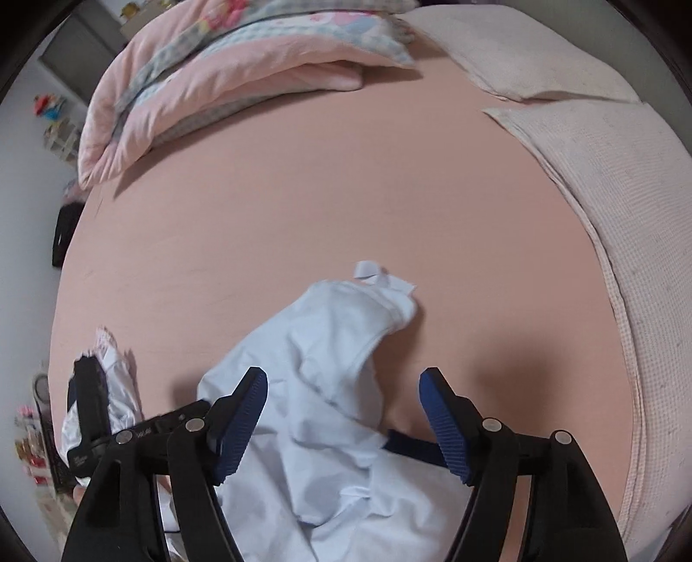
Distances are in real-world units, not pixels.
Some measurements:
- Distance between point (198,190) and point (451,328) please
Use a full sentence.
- The direct distance between point (198,190) and point (451,328) works out to 45.4 cm.
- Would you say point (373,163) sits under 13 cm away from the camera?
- Nope
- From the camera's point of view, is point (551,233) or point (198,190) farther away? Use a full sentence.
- Seen from the camera, of point (198,190) and point (551,233) the further one is point (198,190).
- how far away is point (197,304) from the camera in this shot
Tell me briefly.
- Point (197,304) is at a depth of 32.5 cm.
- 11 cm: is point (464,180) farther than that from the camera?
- Yep
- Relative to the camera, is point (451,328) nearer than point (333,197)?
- Yep
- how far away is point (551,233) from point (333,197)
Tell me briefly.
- The straight-line distance between point (333,197) and point (551,233) is 25.3 cm.
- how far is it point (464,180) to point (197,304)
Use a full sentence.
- The actual distance between point (464,180) and point (197,304) is close to 36.9 cm.
